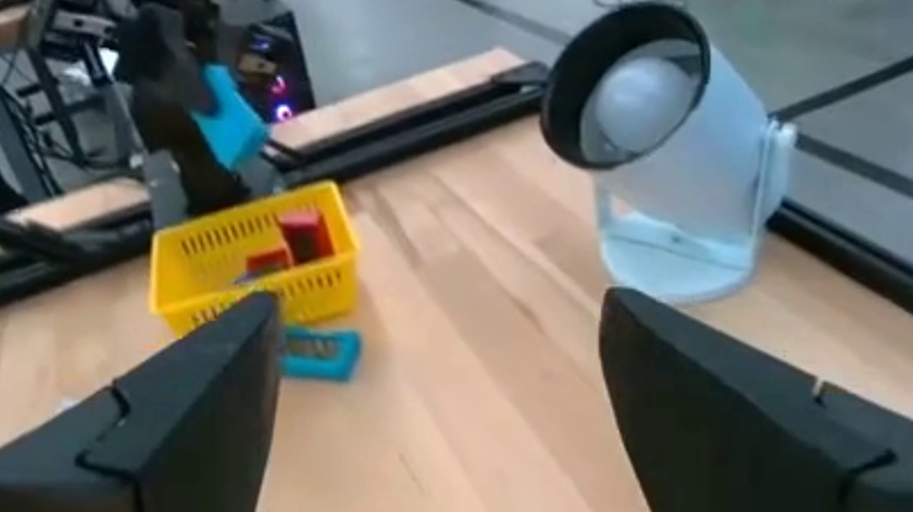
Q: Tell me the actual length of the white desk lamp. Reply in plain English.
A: It's about 202 mm long.
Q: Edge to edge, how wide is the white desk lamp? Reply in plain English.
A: My estimate is 105 mm.
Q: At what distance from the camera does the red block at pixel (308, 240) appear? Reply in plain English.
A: I'd say 568 mm.
